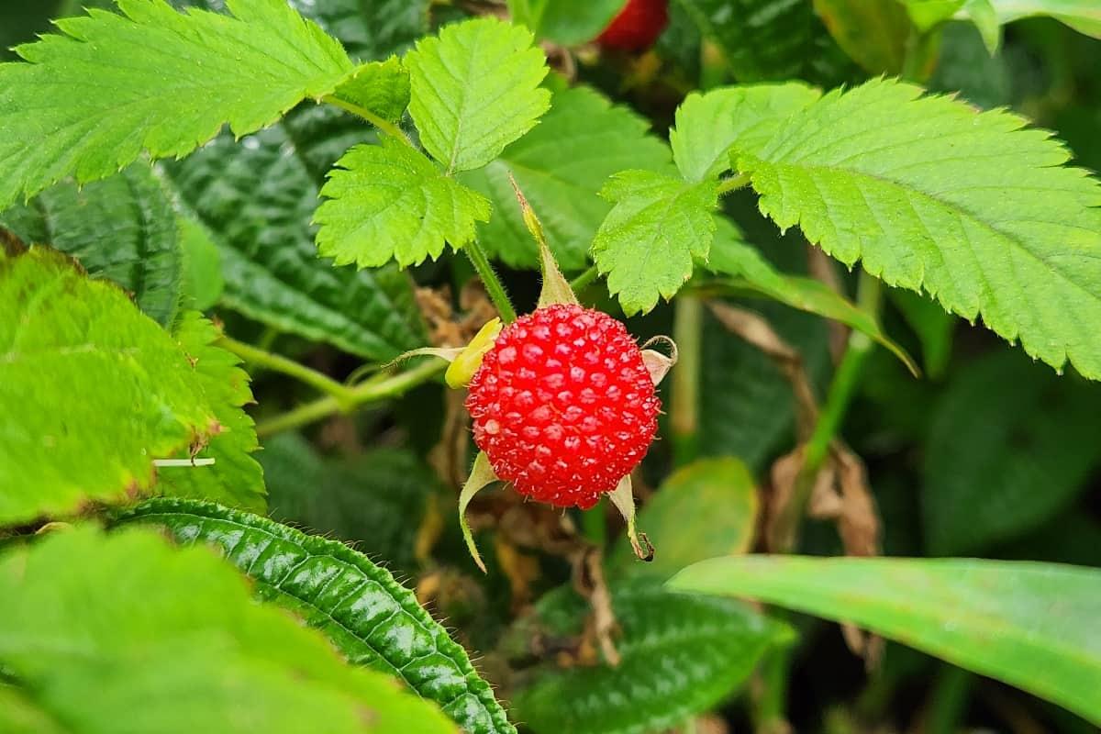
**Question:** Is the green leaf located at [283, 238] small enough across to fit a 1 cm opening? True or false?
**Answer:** false

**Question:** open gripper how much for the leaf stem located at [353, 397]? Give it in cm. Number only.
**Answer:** 0.2

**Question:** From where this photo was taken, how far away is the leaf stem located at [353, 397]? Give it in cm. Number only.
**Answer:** 17.4

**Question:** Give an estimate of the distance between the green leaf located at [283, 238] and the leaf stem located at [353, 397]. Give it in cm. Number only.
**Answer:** 2.0

